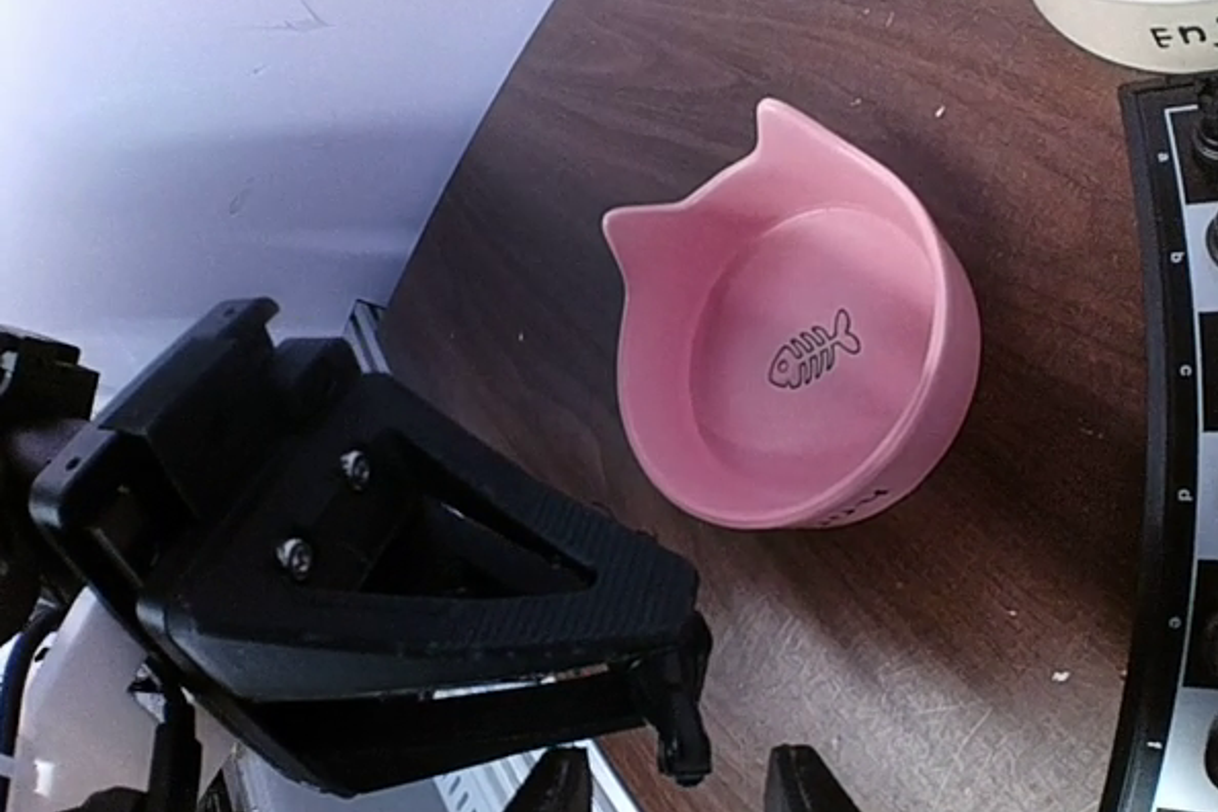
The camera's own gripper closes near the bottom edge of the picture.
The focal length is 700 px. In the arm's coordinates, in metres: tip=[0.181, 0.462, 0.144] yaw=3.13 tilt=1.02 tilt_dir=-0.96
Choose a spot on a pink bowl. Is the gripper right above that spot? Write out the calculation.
Pink bowl: pixel (800, 333)
Where the gripper would land: (679, 781)
Gap right in the image ~ -0.044 m (as if seen from straight overhead; perspective puts the point's pixel right of the landing spot)
Gap up in the image ~ 0.126 m
Image right, in the arm's axes = (cos(yaw), sin(yaw)) = (cos(3.13), sin(3.13)) = (-1.000, 0.012)
Image up, in the arm's axes = (-sin(yaw), cos(yaw)) = (-0.012, -1.000)
Move = gap right * image right + gap up * image up = -0.044 * (-1.000, 0.012) + 0.126 * (-0.012, -1.000) = (0.042, -0.127) m
Target = tip + move = (0.181, 0.462) + (0.042, -0.127) = (0.223, 0.335) m
Length of the move = sqrt(0.042**2 + (-0.127)**2) = 0.134 m
Lined up (within 0.02 m)? 0.134 >= 0.02, so no
